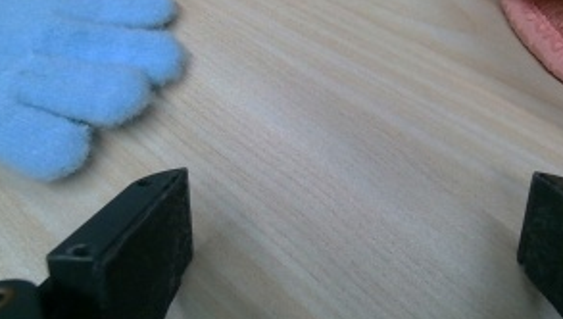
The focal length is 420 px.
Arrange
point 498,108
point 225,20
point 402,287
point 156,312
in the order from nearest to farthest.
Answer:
point 156,312
point 402,287
point 498,108
point 225,20

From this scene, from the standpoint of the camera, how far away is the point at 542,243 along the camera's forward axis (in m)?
0.078

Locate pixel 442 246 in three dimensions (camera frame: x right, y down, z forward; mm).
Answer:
(41, 22, 102)

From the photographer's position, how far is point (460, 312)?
94mm

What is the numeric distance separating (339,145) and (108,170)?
2.55 inches

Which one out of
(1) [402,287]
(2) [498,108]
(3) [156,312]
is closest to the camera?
(3) [156,312]

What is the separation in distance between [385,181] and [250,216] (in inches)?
1.46

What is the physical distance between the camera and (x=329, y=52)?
135mm

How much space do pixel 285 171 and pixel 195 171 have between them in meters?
0.025

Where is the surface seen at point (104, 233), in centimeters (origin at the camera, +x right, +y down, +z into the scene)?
(-2.7, 1.1, 6.7)

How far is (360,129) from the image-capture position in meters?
0.120

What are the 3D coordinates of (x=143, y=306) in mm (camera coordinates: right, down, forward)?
(-23, 25, 72)

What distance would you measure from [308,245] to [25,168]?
0.242 feet

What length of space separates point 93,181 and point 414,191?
0.088 metres

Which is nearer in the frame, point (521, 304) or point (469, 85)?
point (521, 304)

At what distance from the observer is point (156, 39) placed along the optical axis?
0.430 feet

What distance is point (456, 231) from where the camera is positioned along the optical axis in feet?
0.338

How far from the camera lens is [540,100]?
0.120 metres

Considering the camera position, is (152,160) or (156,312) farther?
(152,160)

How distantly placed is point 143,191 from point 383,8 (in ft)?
0.347

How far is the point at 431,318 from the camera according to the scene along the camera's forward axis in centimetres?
9.4

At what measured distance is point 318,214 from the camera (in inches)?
4.27

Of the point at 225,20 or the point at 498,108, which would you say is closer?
the point at 498,108
